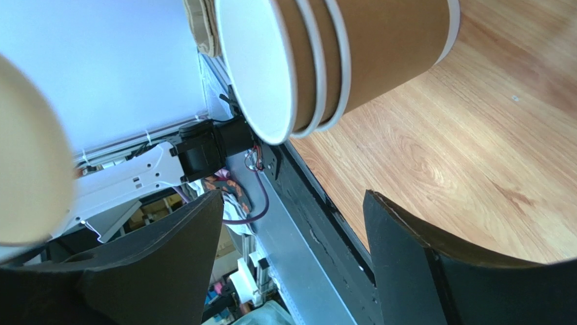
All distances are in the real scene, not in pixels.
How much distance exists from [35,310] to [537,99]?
8.03 inches

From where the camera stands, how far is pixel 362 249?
396mm

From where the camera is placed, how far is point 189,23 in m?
0.489

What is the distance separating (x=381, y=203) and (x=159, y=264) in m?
0.079

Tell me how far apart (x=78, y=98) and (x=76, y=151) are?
16.4 cm

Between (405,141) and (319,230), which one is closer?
(405,141)

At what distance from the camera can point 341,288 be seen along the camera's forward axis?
477mm

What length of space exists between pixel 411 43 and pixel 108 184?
435mm

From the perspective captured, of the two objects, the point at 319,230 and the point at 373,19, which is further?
the point at 319,230

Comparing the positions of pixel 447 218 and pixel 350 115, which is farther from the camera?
pixel 350 115

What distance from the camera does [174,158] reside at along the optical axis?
483 mm

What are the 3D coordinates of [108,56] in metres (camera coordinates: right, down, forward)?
(-0.385, -0.226, 0.669)

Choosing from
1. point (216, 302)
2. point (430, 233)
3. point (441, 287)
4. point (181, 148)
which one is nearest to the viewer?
point (441, 287)

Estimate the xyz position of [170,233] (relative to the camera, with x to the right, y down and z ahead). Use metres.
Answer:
(-0.034, 0.020, 0.091)

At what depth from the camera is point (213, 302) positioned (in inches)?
45.49

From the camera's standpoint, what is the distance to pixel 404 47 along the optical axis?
0.502ft

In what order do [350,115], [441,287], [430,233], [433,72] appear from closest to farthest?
[441,287], [430,233], [433,72], [350,115]

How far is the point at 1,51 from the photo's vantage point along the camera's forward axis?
1.870 feet

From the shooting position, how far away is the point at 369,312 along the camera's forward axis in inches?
16.50

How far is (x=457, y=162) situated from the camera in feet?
0.700

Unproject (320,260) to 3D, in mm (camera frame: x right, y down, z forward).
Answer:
(51, 158, 510)

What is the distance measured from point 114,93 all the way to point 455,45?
0.758m

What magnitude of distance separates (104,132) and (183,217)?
82.3 centimetres
